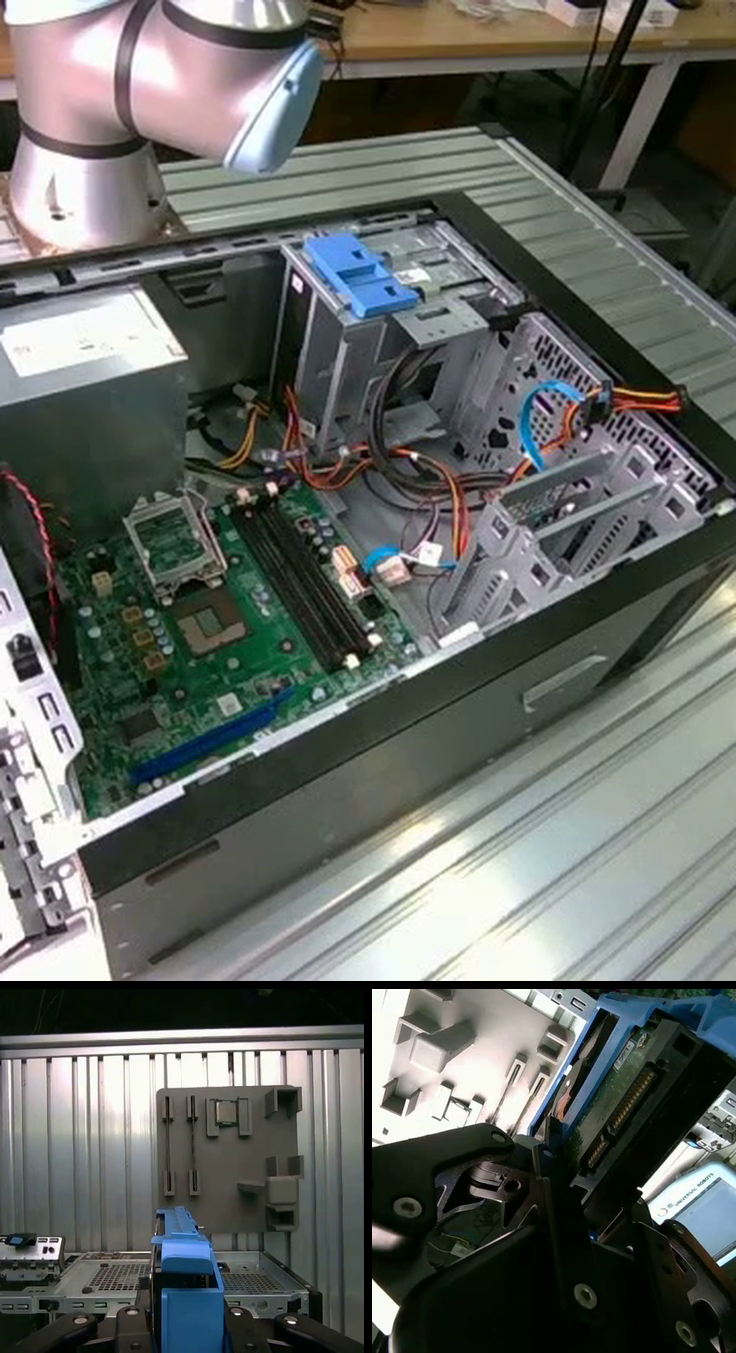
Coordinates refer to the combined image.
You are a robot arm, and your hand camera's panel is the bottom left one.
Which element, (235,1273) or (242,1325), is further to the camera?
(235,1273)

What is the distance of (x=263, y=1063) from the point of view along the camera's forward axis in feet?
1.523

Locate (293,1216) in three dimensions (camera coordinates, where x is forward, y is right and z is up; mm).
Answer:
(418, 151, -63)

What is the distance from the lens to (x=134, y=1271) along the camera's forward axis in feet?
1.158

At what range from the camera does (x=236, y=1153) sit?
1.477 ft

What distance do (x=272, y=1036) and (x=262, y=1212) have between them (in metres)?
0.266

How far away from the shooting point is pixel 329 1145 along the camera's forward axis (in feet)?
1.529

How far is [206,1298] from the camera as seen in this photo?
104 millimetres

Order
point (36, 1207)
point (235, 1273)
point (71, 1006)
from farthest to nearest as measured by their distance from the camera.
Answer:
1. point (71, 1006)
2. point (36, 1207)
3. point (235, 1273)

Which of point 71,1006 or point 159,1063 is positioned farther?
point 71,1006

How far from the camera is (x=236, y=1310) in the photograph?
0.114 metres

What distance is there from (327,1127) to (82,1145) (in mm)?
374

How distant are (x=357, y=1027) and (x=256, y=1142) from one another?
0.765 feet

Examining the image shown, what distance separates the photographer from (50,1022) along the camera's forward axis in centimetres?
129.3

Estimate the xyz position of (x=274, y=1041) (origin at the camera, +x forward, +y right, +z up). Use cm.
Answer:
(46.6, 14.0, 19.7)

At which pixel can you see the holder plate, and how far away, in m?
(230,1159), 0.450 m

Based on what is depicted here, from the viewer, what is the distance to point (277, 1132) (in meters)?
0.455

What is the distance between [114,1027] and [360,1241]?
124.9cm

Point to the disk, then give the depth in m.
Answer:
[185, 1280], 0.109 m
